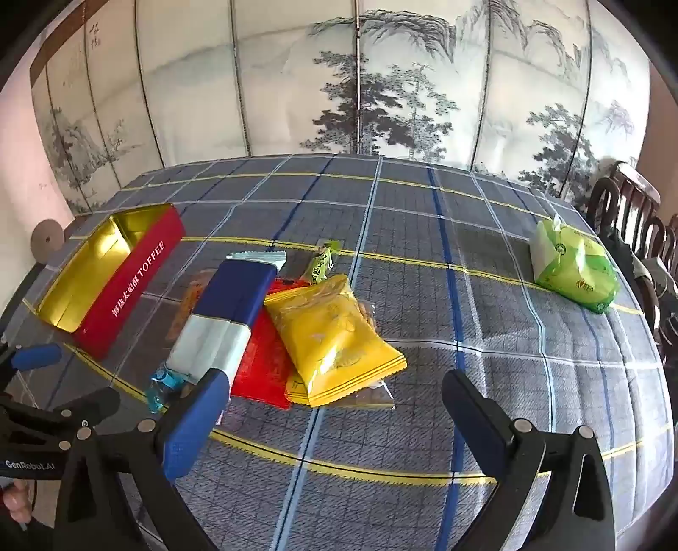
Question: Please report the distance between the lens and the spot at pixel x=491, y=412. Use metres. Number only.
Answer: 0.068

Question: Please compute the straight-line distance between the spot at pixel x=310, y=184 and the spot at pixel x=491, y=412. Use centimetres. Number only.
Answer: 42.6

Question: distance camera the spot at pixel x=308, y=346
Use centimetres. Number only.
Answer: 16.4

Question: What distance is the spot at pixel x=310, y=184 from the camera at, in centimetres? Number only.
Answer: 41.8

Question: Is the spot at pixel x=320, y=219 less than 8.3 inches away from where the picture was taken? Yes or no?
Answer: no

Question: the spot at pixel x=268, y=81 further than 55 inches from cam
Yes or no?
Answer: no

